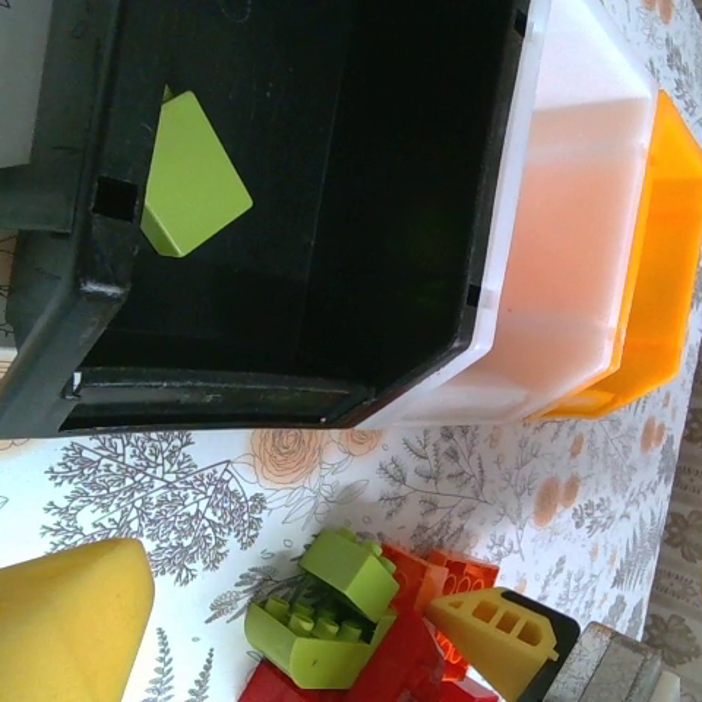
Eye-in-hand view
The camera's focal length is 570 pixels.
Pushing the black bin at (46, 366) from its left side in the image, would it travel toward the edge or the middle of the photo? -> the middle
Which half, bottom or top, does the black bin at (46, 366) occupy after the frame is given a three-quarter turn anticlockwise? -> top
If the camera wanted to lean toward the yellow-green lego at (192, 176), which way would it lean, right or left? -> left
